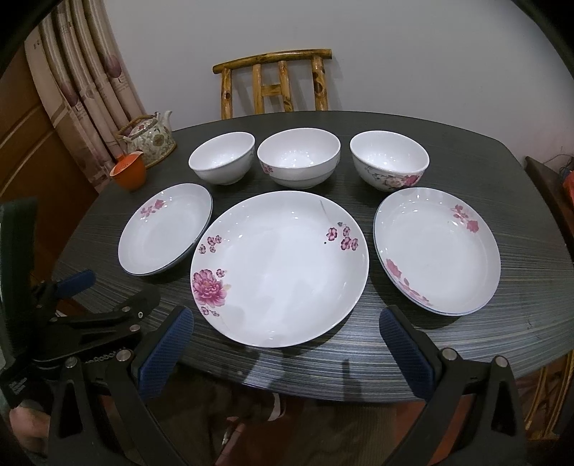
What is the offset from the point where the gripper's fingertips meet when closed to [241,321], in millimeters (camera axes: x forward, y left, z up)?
(77, 43, -40)

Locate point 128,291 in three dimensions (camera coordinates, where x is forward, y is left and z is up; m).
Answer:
(0.262, 0.229, -0.070)

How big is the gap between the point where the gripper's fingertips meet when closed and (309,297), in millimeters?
93

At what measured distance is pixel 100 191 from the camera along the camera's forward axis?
799mm

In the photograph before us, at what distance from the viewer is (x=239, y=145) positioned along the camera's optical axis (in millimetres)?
358

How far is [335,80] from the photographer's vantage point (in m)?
0.58

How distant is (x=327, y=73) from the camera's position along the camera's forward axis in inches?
22.18

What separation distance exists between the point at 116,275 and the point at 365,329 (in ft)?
1.21

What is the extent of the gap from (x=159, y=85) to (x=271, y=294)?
40.93 inches

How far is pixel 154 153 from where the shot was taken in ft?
1.52

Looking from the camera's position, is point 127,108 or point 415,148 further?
point 127,108

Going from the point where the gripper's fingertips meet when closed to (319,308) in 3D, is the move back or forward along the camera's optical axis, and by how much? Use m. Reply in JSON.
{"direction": "forward", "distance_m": 0.073}

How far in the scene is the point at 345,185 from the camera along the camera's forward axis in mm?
315

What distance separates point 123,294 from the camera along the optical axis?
0.853 feet

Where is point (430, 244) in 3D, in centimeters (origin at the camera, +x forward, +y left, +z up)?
(23.0, -18.0, 0.0)

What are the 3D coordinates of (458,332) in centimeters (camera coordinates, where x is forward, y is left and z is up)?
(16.6, -18.5, -9.4)

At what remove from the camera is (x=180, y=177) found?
1.349 ft

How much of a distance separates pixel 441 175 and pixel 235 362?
0.42 m

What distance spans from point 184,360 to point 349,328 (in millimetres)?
177

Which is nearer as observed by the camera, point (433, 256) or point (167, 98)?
point (433, 256)

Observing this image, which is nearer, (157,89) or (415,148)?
(415,148)

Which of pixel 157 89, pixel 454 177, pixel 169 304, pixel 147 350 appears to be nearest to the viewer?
pixel 147 350

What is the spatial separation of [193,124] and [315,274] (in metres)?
0.95

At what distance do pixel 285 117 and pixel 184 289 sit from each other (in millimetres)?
482

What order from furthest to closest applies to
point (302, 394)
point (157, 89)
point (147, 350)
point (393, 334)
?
point (157, 89), point (302, 394), point (393, 334), point (147, 350)

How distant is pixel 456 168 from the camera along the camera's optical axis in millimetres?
312

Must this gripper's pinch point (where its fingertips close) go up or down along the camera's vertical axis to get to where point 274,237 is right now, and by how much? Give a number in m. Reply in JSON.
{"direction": "up", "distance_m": 0.045}
